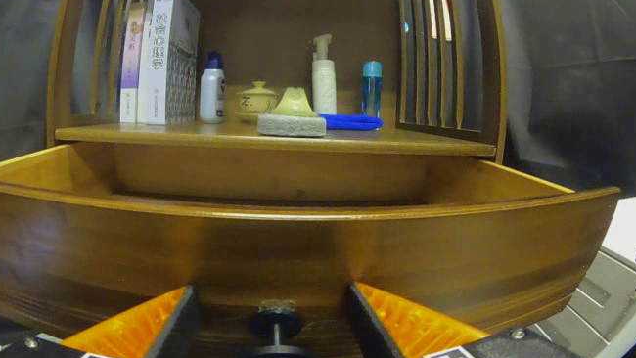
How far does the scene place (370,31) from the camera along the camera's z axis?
62.6 cm

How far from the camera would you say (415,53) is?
1.817ft

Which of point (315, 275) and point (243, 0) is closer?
point (315, 275)

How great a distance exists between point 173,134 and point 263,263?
0.729 ft

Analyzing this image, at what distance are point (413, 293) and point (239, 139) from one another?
227 millimetres

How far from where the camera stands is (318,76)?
0.55m

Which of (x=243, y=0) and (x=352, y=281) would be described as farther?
(x=243, y=0)

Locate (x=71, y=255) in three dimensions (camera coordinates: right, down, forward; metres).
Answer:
(-0.124, 0.050, 0.125)

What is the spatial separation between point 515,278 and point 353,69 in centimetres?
58.1

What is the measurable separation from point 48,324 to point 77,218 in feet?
0.37

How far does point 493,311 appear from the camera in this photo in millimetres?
180

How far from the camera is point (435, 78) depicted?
509 millimetres

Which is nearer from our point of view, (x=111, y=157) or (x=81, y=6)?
(x=81, y=6)

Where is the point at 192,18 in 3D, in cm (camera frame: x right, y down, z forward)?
(-21.6, -32.9, 47.1)

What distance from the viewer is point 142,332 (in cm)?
9.5

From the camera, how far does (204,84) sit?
0.47m

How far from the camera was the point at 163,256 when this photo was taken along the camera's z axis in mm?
132

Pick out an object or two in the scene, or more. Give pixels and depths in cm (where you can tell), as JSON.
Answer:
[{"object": "purple-and-white book", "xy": [133, 63], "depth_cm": 41.8}, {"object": "drawer", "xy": [269, 248], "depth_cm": 13.8}, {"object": "white pump bottle", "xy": [324, 75], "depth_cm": 55.2}, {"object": "cream lidded pot", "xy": [256, 100], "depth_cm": 50.8}, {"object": "clear blue bottle", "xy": [372, 86]}, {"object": "bright blue cloth", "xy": [351, 121], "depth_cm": 50.4}]
